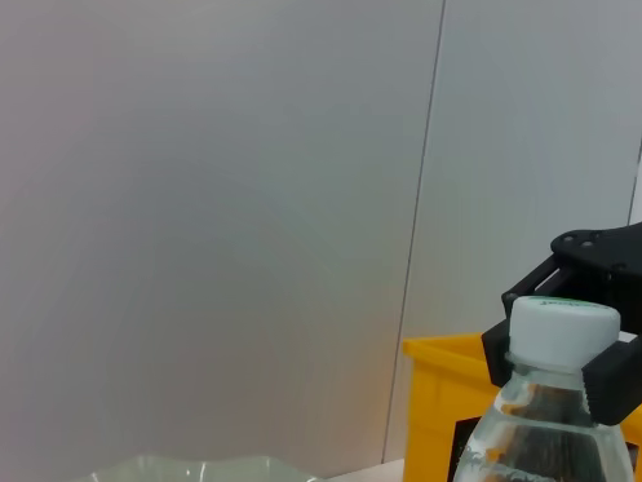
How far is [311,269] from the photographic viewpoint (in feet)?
1.872

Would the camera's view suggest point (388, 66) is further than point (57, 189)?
Yes

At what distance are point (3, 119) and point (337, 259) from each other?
26.3 cm

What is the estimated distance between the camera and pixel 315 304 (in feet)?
1.896

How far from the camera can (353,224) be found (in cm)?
59.4

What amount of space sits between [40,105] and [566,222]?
0.584m

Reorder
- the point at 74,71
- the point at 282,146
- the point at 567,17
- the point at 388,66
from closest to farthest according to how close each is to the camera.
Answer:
the point at 74,71
the point at 282,146
the point at 388,66
the point at 567,17

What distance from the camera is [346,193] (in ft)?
1.920

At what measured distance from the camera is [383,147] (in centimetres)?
60.7

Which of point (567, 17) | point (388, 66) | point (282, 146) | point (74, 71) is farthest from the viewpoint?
point (567, 17)

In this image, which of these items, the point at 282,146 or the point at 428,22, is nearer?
the point at 282,146

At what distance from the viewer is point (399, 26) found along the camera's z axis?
0.602m

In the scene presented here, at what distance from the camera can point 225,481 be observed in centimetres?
46.6

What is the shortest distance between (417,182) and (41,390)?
33.8cm

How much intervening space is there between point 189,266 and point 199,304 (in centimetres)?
2.7

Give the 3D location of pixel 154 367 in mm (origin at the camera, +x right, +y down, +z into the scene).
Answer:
(-103, 78, 486)

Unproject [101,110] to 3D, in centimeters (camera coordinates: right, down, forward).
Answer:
(-12.1, -7.2, 43.9)

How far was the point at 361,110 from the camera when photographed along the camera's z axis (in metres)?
0.585

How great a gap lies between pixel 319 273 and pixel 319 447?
139mm

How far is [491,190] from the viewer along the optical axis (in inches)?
28.42

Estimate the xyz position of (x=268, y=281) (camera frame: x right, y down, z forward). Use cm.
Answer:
(-3.7, 2.8, 54.2)

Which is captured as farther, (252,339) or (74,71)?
(252,339)

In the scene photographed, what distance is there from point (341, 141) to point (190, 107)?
5.28 inches
